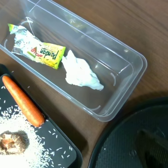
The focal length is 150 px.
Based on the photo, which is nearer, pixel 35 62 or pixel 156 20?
pixel 35 62

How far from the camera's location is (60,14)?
0.314 meters

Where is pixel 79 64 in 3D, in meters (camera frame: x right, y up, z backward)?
(-0.011, 0.043, -0.329)

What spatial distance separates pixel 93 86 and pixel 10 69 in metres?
0.205

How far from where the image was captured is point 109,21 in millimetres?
398

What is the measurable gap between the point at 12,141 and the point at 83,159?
14.8 cm

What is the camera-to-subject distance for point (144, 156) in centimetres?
9.0

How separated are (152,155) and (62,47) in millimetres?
303

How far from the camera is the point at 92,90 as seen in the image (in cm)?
34.7

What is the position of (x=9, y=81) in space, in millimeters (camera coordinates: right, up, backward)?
(-167, 5, -321)

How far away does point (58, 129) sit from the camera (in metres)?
0.302

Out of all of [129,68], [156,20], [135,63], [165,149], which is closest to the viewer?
[165,149]

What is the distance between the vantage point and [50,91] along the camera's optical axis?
0.341m

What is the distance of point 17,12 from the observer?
36.3 centimetres

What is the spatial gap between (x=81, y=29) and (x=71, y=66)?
7.8cm

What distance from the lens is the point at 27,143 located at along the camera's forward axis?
304mm

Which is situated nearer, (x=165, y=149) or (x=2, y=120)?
(x=165, y=149)
